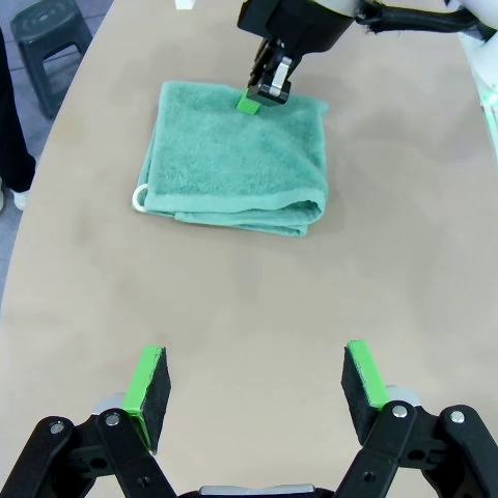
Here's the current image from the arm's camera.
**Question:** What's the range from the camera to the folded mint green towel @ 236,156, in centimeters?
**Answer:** 39.3

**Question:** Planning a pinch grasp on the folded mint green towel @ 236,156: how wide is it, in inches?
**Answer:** 7.8

